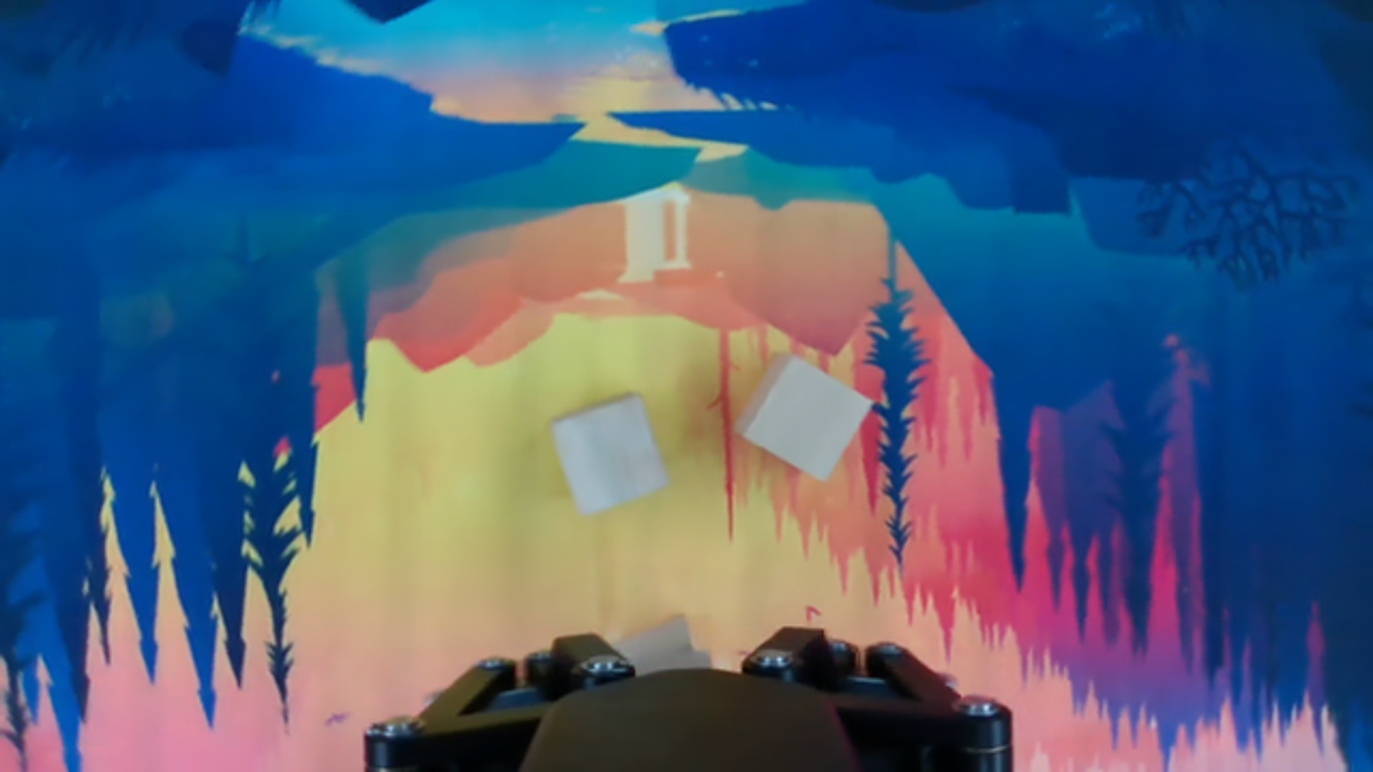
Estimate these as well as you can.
Do you know how wide the block at (803, 417) is? No need to be exact. Tell me briefly. -> 0.03 metres
What's the z-distance of the block at (803, 417) from the camera? No need to be exact. Tell me briefly. -> Around 0.30 metres.
